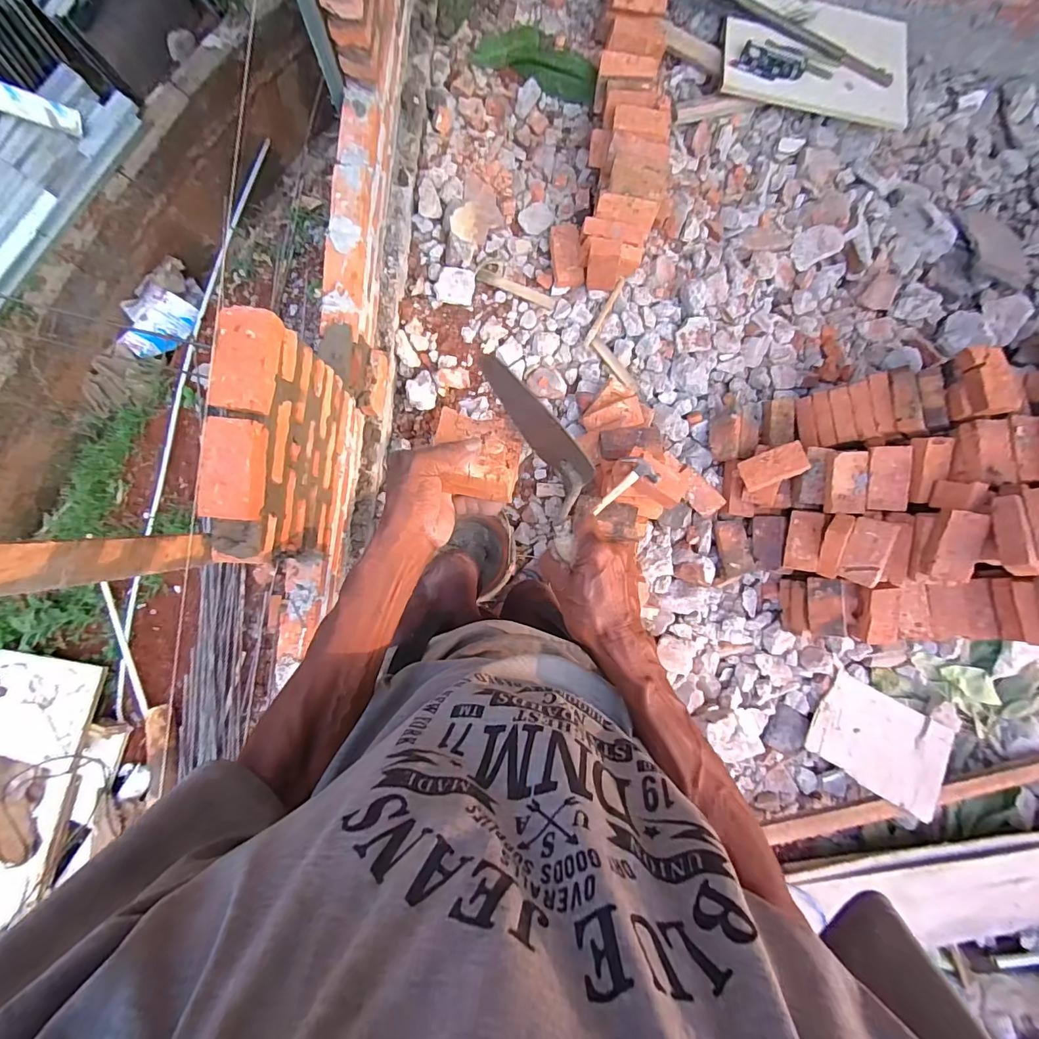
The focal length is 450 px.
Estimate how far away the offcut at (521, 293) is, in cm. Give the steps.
Edges: (477, 273), (555, 306)
Actual size ≈ 25.0 cm
Apparent size = √((555 - 477)² + (306 - 273)²) = 85 px
Depth = focal length · actual size / apparent size = 450 · 25.0 / 85 = 132.4 cm
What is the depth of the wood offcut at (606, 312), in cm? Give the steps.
Edges: (624, 278), (585, 348)
Actual size ≈ 23.2 cm
Apparent size = √((624 - 585)² + (348 - 278)²) = 80 px
Depth = focal length · actual size / apparent size = 450 · 23.2 / 80 = 130.5 cm
